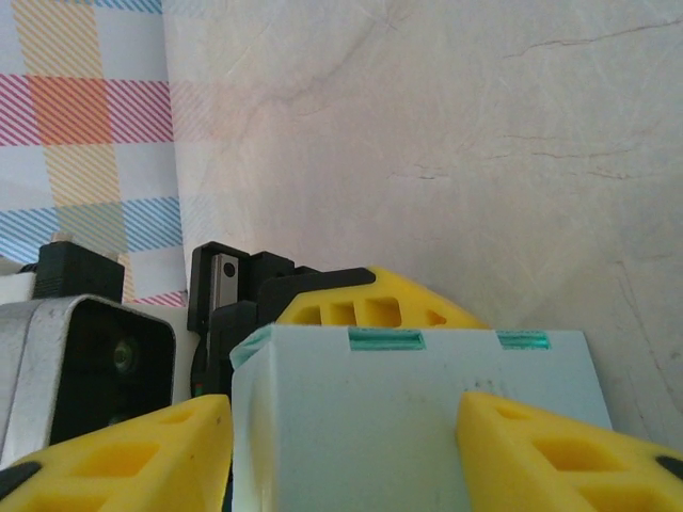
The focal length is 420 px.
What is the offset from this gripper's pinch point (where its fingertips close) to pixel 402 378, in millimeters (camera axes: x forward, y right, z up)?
(4, 14, 7)

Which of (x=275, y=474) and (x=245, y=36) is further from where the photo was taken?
(x=245, y=36)

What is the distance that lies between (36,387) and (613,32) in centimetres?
16.0

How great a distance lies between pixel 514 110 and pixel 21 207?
66.8cm

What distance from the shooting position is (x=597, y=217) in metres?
0.120

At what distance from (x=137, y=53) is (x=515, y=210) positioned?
622 millimetres

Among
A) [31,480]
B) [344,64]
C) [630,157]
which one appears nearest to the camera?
[31,480]

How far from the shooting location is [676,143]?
0.102 meters

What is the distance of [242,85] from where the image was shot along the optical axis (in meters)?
0.337

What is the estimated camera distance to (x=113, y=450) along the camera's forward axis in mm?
72

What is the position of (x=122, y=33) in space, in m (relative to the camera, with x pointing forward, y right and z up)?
(0.568, -0.293, 0.306)

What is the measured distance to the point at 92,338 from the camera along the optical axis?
0.093 meters

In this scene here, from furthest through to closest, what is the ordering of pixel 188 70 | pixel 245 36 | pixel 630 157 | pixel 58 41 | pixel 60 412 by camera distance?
pixel 58 41
pixel 188 70
pixel 245 36
pixel 630 157
pixel 60 412

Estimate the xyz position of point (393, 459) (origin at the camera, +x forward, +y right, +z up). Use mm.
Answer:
(88, 12, -42)

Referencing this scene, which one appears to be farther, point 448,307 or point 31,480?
point 448,307

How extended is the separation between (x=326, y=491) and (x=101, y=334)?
0.061 m

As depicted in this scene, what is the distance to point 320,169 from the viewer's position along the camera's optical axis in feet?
0.825

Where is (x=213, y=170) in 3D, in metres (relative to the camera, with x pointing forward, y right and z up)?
(0.445, -0.130, 0.093)

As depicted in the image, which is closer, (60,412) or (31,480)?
(31,480)

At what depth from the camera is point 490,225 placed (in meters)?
0.153

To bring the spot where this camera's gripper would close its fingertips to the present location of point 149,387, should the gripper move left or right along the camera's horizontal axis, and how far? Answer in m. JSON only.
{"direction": "left", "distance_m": 0.051}

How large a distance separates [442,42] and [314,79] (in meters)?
0.101

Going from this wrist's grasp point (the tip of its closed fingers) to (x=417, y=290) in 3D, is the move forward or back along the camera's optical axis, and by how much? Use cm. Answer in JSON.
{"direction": "forward", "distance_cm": 3.4}

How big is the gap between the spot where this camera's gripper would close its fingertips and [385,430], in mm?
10

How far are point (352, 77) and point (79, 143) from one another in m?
0.536

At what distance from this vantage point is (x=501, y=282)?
0.153 metres

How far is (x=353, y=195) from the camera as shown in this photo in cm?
22.6
